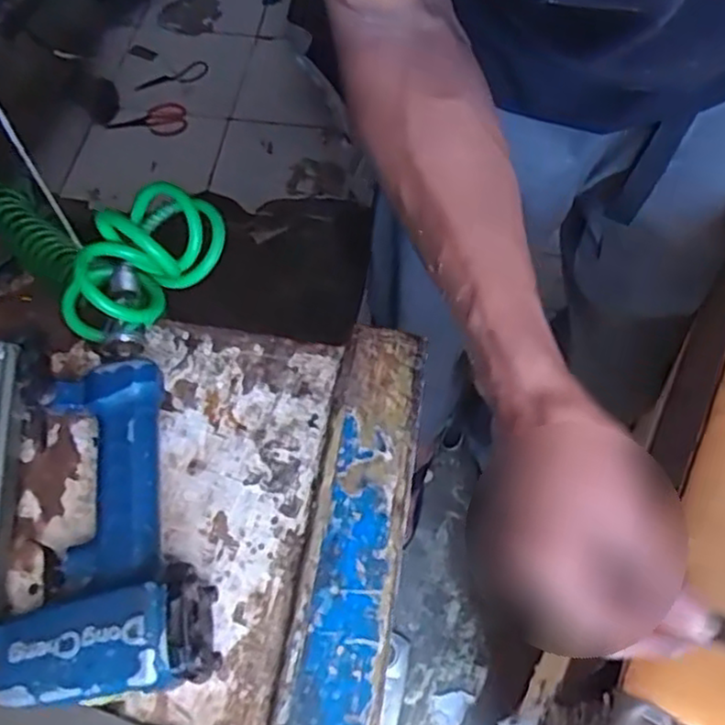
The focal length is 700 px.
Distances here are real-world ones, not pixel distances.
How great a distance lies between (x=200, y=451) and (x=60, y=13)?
125.5 centimetres

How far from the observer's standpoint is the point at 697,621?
0.314 metres

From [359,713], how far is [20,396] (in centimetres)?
25.4

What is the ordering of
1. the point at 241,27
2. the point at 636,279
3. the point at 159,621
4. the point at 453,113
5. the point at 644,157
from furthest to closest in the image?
1. the point at 241,27
2. the point at 636,279
3. the point at 644,157
4. the point at 453,113
5. the point at 159,621

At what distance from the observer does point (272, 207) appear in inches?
54.55

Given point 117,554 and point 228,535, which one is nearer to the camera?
point 117,554

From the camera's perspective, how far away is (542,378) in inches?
13.23

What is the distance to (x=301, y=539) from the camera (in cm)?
40.5

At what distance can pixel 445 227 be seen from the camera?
36.3cm

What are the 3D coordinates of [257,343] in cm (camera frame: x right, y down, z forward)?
(-6.7, -1.3, 45.7)

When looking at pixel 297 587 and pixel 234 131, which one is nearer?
pixel 297 587

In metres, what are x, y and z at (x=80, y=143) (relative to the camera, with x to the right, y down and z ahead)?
(-0.596, -0.466, 1.480)

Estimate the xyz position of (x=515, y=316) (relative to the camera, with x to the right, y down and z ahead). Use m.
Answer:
(0.077, -0.024, 0.350)

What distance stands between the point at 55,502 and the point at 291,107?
53.20 inches

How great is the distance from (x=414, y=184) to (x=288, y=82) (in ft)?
4.486

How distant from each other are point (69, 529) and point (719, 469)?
39.0cm

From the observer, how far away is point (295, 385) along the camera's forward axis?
1.459 ft

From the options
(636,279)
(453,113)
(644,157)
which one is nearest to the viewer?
(453,113)

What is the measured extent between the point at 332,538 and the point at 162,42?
1.633m

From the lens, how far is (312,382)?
1.459 feet

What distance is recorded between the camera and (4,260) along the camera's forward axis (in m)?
1.164

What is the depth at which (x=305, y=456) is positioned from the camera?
1.392ft

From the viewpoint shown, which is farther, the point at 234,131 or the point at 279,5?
the point at 279,5
